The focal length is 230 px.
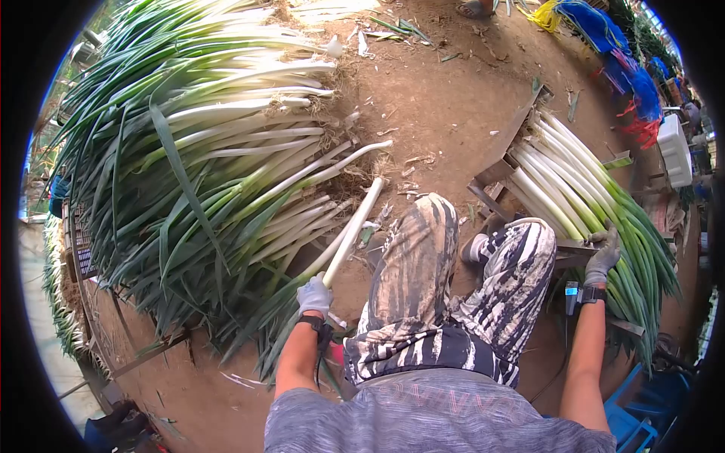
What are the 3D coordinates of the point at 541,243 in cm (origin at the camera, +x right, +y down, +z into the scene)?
(26.7, 1.4, 30.0)

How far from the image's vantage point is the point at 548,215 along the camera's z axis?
0.430 metres

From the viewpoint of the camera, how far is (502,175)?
0.453 meters

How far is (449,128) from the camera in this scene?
2.335ft

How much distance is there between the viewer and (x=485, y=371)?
30.6 cm

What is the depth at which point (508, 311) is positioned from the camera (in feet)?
1.097

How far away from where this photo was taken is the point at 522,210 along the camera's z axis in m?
0.696

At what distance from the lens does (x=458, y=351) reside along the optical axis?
321 mm

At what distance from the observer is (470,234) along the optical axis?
714 millimetres

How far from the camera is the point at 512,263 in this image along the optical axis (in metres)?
0.337
